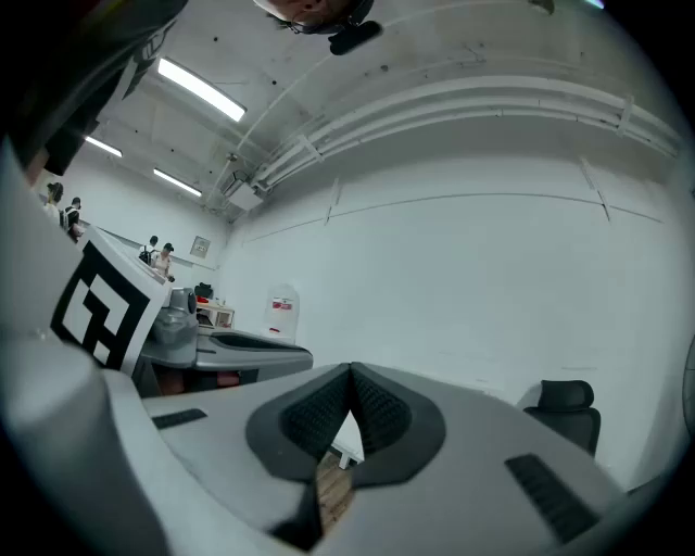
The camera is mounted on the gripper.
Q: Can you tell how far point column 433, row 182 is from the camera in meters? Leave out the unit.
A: 1.17
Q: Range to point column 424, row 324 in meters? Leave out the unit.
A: 0.93
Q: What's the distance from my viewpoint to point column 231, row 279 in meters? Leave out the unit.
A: 2.90
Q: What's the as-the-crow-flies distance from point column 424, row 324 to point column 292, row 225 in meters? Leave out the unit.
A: 2.03
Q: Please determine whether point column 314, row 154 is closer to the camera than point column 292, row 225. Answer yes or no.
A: yes
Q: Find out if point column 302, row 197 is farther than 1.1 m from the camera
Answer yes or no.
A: yes
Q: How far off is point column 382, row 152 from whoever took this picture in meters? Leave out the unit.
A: 1.64
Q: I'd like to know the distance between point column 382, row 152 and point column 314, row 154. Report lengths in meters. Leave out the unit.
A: 0.81
